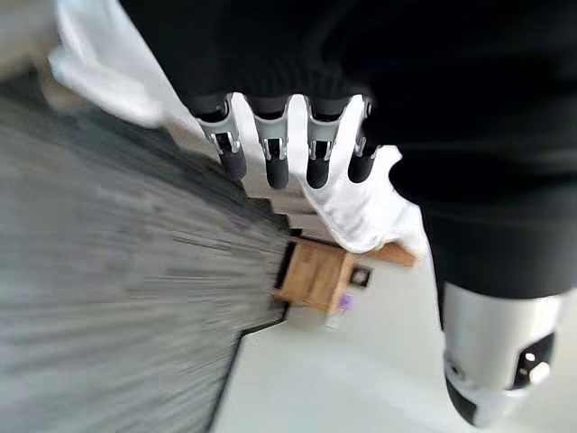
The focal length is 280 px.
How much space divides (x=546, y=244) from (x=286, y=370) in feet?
4.62

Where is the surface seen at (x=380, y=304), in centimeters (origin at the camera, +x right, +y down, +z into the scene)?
(51.9, 43.7, 172.5)

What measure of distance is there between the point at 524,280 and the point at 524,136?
37 millimetres

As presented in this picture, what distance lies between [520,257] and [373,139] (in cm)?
4.3

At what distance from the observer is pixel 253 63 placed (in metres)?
0.07

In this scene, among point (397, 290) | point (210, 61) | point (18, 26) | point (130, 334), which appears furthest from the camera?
point (397, 290)

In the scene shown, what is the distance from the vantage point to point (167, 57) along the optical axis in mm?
70

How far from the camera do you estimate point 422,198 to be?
0.07 m

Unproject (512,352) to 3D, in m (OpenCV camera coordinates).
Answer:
(0.066, 0.036, 0.086)

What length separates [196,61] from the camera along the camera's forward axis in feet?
0.23

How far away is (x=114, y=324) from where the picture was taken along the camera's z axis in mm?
789

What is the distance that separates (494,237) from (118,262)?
86.1 cm

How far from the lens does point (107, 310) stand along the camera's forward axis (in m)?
0.76

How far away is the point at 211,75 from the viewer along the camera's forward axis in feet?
0.25

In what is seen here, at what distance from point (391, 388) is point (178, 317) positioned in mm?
1042

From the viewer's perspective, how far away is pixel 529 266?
0.213 feet

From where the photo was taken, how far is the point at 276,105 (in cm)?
10.9

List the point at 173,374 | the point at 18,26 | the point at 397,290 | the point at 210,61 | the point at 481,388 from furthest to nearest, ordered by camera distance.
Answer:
the point at 397,290
the point at 173,374
the point at 18,26
the point at 481,388
the point at 210,61

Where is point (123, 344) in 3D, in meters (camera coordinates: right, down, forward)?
(-0.508, 0.329, 0.837)

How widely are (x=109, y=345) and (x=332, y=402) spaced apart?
91.8 cm

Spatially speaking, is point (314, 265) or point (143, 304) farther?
point (314, 265)

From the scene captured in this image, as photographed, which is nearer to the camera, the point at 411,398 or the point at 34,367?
the point at 34,367

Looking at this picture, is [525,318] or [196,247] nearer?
[525,318]
